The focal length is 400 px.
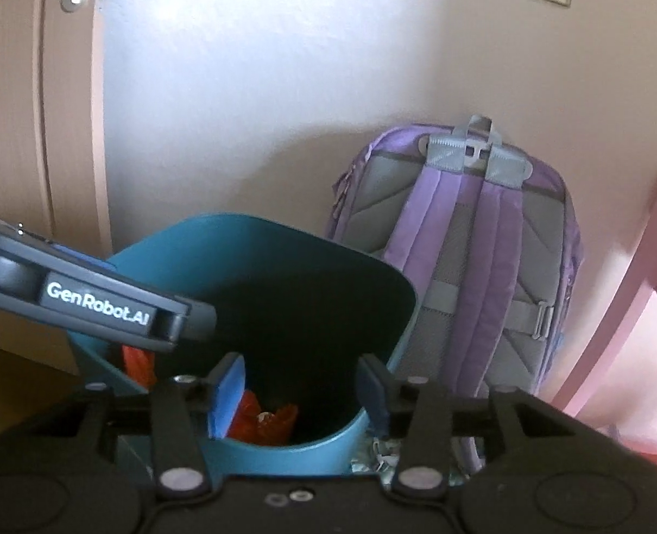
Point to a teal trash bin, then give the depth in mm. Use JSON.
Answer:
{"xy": [257, 234], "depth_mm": 393}

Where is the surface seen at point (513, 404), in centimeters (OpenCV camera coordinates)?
(4.3, 3.2, 8.3)

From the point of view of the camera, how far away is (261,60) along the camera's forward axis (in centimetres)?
57.8

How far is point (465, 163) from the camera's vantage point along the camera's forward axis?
0.486 m

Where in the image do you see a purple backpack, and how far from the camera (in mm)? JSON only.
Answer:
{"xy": [474, 245], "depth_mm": 470}

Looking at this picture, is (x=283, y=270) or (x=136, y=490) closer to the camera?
(x=136, y=490)

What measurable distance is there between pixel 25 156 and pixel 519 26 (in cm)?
91.5

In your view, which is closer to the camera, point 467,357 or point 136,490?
point 136,490

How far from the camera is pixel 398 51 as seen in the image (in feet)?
1.692

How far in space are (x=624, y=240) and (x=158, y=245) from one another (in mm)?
651

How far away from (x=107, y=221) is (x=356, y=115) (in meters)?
0.530

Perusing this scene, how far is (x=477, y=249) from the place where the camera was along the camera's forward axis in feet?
1.534

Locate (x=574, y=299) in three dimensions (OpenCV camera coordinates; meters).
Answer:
(0.417, 0.054, 0.591)

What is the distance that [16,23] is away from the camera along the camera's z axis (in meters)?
0.488

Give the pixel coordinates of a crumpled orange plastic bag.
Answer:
(263, 420)

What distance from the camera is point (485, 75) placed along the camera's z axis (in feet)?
1.621

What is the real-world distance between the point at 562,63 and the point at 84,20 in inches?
29.80

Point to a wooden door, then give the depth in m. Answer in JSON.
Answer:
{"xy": [12, 116], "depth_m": 0.587}

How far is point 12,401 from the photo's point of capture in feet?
2.652

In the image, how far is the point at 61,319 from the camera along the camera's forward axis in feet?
0.307
